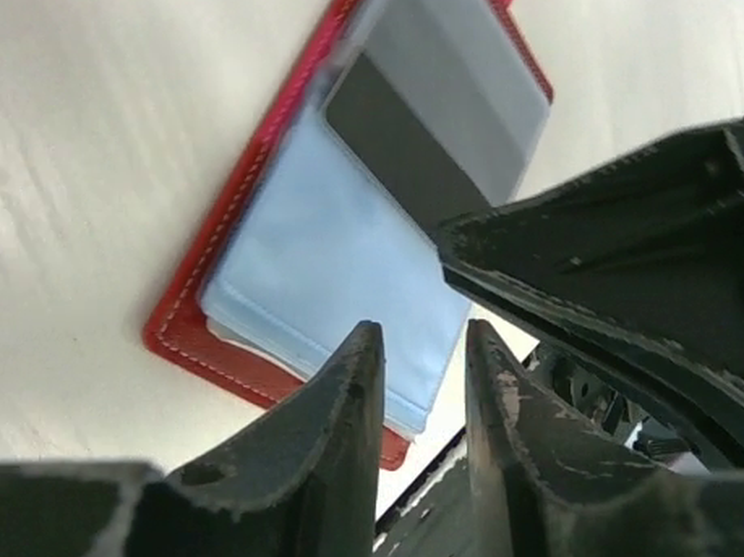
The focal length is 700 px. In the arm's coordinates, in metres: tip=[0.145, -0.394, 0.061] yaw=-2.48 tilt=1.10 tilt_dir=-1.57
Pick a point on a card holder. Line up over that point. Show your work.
Card holder: at (180, 337)
Going straight down, the gripper lands at: (278, 310)
Offset right in the picture ≈ -0.023 m
Offset up in the picture ≈ -0.004 m
Picture right, in the arm's axes = (cos(yaw), sin(yaw)) = (cos(-2.48), sin(-2.48)) = (-0.789, -0.614)
Picture up, in the arm's axes = (-sin(yaw), cos(yaw)) = (0.614, -0.789)
Move = offset right * picture right + offset up * picture up = -0.023 * (-0.789, -0.614) + (-0.004) * (0.614, -0.789) = (0.016, 0.017) m
New position = tip + move = (0.145, -0.394) + (0.016, 0.017) = (0.161, -0.377) m
Distance to move = sqrt(0.016^2 + 0.017^2) = 0.023 m
Lined up before moving (within 0.02 m)? 0.023 >= 0.02, so no
